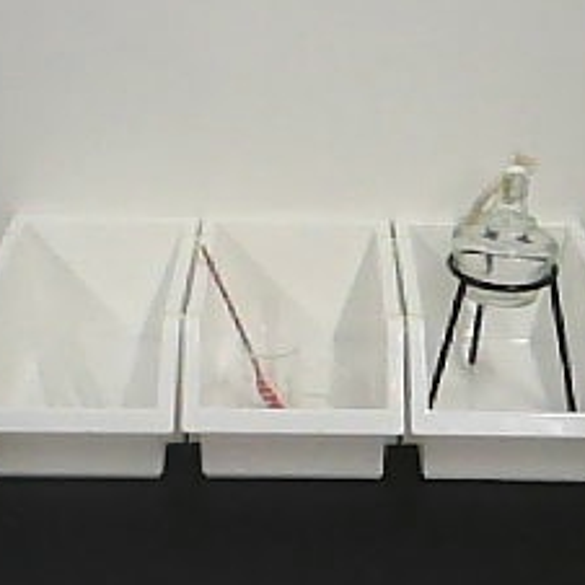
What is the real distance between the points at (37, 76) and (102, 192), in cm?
10.9
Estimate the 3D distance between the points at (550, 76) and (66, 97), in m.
0.383
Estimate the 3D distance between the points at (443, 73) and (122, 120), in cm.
25.8
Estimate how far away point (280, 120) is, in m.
1.025
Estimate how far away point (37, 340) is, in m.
1.078
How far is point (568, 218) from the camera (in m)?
1.044
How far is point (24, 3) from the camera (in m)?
0.984
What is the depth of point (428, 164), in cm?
103.3
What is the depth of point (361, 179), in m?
1.041
